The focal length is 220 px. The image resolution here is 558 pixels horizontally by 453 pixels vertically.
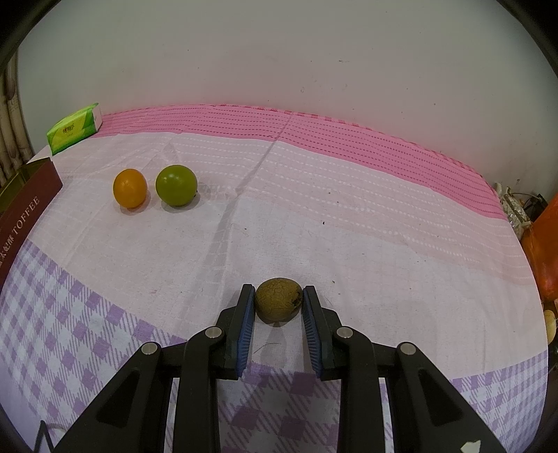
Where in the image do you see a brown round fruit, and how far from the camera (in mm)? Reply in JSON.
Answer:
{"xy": [278, 300], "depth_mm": 110}

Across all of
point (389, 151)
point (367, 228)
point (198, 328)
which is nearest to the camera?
point (198, 328)

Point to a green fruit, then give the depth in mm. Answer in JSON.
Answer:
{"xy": [176, 185], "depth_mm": 154}

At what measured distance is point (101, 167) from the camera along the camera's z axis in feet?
0.68

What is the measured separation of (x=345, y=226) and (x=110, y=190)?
247 mm

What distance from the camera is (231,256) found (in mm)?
145

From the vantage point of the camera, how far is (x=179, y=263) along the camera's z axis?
5.41 inches

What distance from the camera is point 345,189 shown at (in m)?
0.21

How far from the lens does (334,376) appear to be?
0.06 metres

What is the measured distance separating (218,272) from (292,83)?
0.36 meters

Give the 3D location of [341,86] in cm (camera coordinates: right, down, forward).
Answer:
(11.1, -26.8, 30.6)

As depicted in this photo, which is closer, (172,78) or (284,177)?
(284,177)

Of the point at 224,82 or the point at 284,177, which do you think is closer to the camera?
the point at 284,177

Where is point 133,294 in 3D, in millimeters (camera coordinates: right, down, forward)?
(-98, 39, 117)

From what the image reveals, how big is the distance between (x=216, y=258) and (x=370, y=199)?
15.9 centimetres

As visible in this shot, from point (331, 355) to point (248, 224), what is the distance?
0.390ft

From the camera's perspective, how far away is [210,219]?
16.5cm

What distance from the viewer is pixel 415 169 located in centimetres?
27.4

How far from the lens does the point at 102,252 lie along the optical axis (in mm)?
132
